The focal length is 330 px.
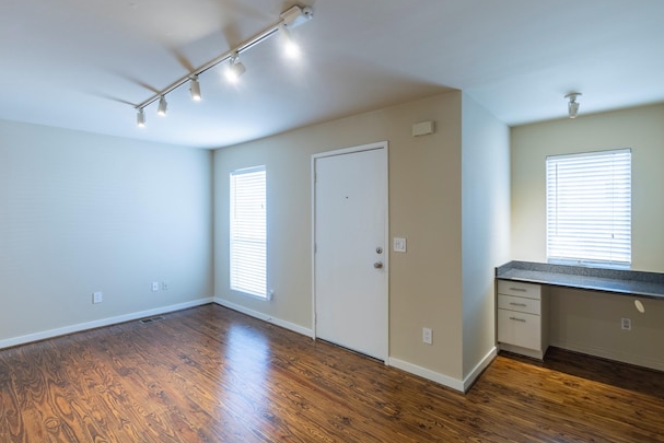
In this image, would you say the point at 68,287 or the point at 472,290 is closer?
the point at 472,290

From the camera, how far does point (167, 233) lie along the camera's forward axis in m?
4.88

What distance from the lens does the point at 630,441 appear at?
213cm

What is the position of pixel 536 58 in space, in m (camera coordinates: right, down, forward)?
(1.33, -1.06, 2.17)

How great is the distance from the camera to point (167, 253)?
4.88m

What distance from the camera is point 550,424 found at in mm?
2298

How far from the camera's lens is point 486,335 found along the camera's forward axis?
320cm

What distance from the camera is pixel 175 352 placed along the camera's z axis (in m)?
3.48

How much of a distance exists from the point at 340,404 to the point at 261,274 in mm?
2364

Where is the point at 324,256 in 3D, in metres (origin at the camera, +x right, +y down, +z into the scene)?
(-0.09, 0.40, 3.77)

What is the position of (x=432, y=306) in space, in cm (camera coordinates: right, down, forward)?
(87, 74, 289)

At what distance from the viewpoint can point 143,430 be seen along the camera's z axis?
2.23m

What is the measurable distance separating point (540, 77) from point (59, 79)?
3593 millimetres

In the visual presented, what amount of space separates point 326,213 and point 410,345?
5.24 ft

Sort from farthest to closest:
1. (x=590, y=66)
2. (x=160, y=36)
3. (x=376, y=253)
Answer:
(x=376, y=253) > (x=590, y=66) > (x=160, y=36)

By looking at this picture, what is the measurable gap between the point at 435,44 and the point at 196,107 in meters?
2.26

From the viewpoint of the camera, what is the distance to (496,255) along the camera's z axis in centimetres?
342

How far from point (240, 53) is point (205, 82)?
64 cm

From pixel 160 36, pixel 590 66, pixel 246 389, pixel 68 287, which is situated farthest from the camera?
pixel 68 287

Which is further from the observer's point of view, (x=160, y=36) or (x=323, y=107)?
(x=323, y=107)

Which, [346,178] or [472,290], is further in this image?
[346,178]

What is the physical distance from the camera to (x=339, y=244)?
11.9 ft

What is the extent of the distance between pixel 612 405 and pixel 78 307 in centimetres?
547
